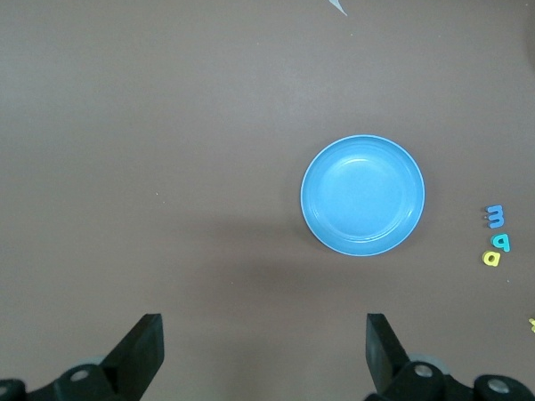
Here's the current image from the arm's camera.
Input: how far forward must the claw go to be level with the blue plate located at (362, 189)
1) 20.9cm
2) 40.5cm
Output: 2
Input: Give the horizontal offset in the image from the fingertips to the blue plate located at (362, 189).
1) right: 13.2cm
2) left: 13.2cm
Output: 1
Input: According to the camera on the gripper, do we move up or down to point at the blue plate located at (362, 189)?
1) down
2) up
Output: 2
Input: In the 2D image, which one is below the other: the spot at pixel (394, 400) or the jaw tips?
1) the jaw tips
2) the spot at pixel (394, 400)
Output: 2
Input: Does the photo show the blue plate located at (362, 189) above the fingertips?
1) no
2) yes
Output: 2
